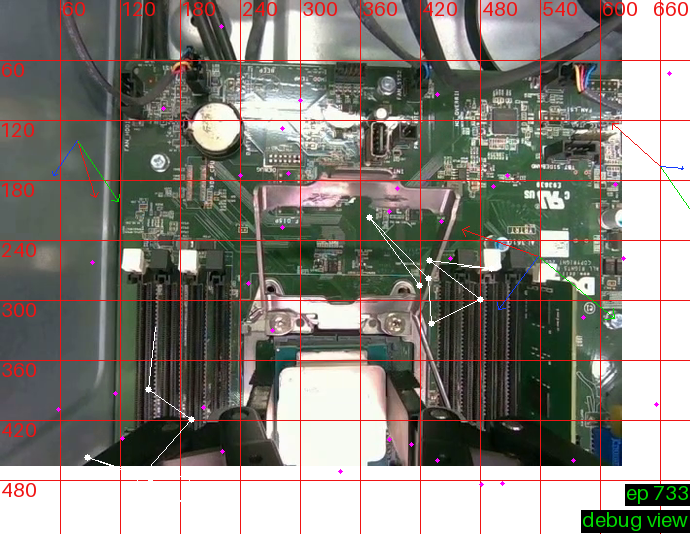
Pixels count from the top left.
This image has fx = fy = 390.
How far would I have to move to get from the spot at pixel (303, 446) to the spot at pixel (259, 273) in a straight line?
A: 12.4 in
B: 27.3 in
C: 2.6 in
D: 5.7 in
C: 2.6 in
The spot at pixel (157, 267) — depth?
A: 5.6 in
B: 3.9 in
A: 5.6 in
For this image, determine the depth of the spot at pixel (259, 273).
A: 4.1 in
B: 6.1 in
B: 6.1 in
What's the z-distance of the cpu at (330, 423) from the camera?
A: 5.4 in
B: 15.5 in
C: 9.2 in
A: 5.4 in
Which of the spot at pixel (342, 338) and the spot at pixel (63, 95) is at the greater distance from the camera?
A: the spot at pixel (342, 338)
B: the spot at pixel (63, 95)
A: the spot at pixel (342, 338)
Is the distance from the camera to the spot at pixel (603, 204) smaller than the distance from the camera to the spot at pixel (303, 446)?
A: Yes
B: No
B: No
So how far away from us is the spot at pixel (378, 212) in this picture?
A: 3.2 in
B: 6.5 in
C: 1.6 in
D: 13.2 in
B: 6.5 in
